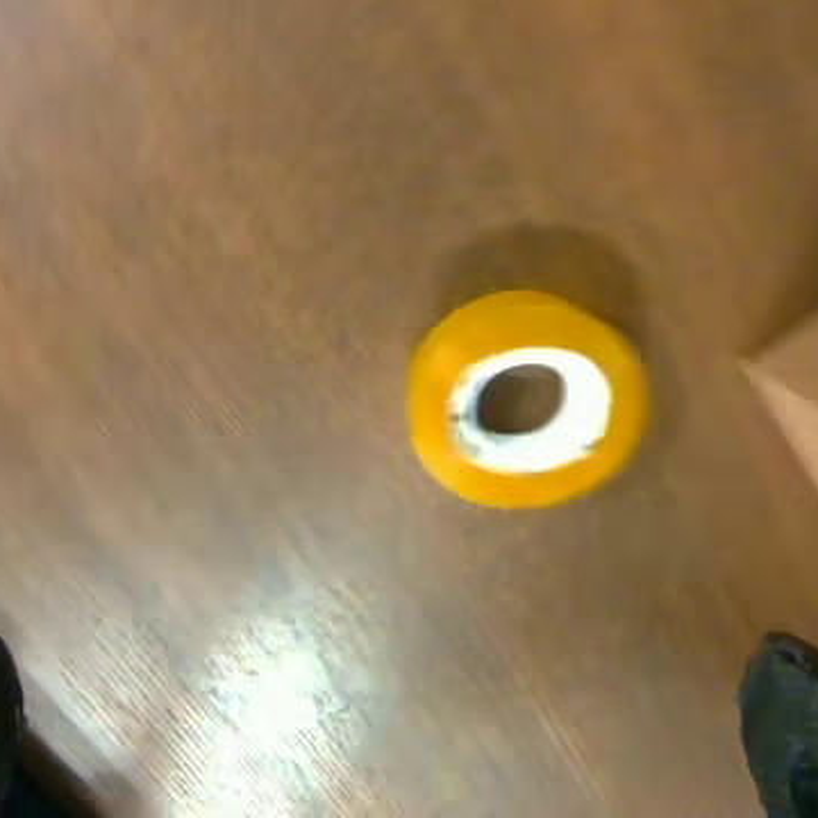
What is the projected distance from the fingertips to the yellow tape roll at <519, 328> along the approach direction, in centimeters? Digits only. 9.5
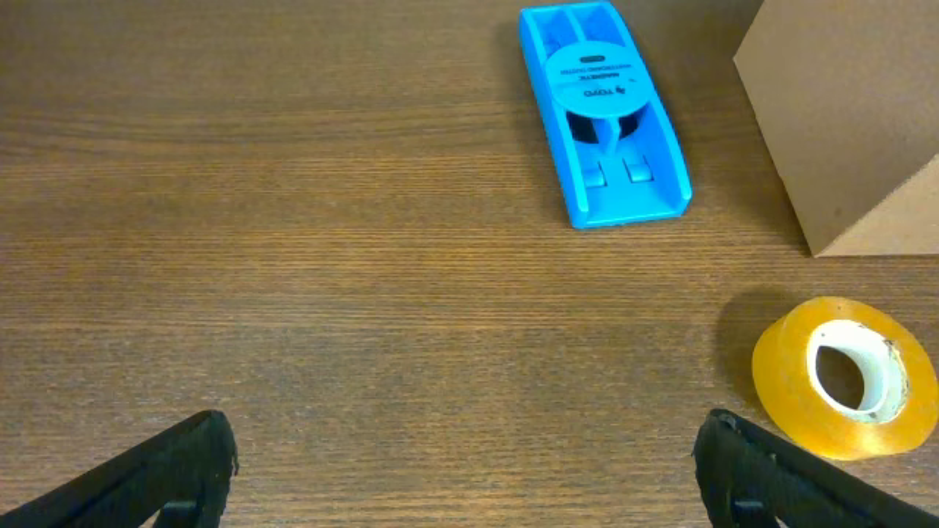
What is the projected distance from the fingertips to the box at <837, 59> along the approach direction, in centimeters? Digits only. 14.2
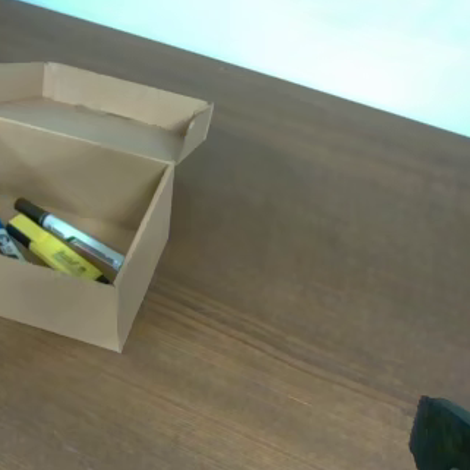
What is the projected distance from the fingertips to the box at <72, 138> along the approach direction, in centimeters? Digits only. 33.9
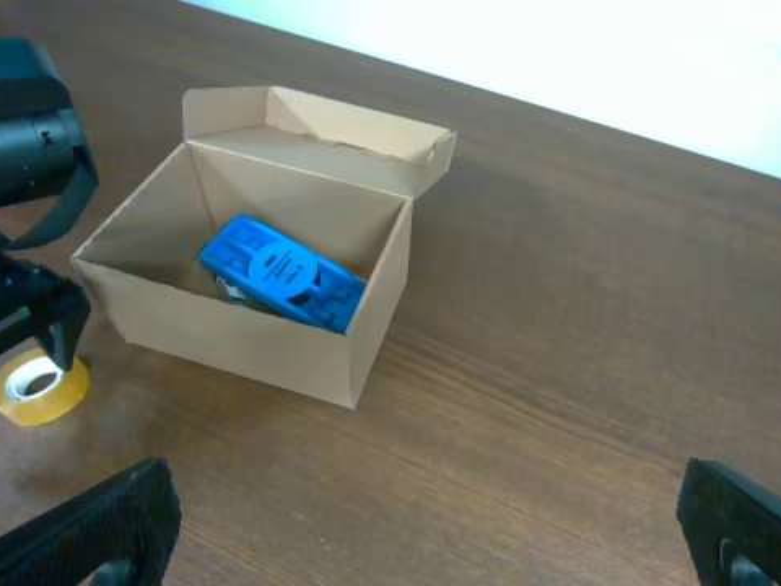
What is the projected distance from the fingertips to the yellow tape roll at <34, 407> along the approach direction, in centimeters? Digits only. 22.3
